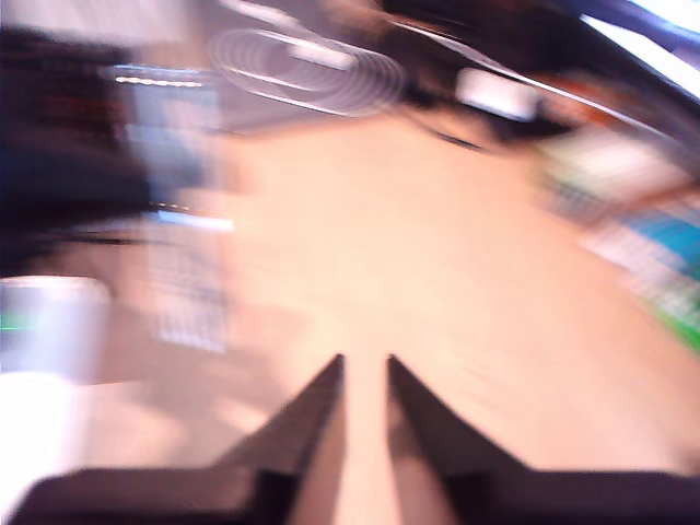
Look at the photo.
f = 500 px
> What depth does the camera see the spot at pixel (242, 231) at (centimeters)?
Maybe 50.0 centimeters.
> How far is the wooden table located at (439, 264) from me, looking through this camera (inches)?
The wooden table located at (439, 264) sits about 20.0 inches away.
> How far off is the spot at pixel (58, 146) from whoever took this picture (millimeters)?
I'd say 160 millimeters.
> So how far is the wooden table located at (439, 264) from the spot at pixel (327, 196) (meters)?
About 0.142 meters, straight-line.
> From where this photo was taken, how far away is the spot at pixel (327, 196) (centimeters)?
Roughly 54.4 centimeters.
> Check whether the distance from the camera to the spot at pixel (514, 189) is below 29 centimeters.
no
